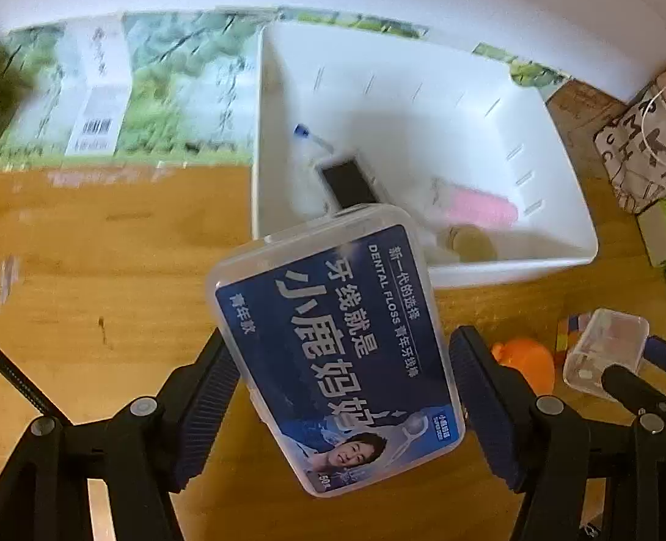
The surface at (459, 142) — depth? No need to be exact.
39 centimeters
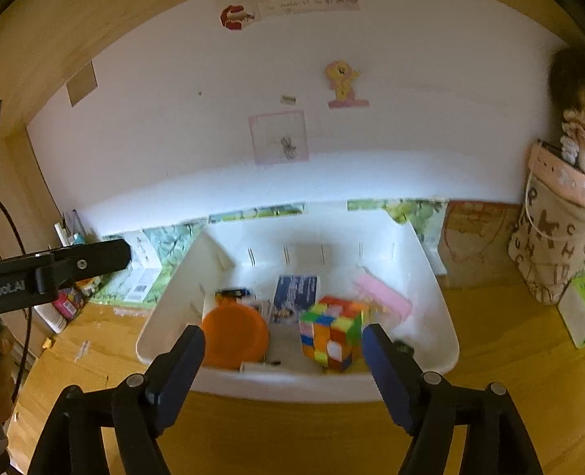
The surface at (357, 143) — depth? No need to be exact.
29 centimeters
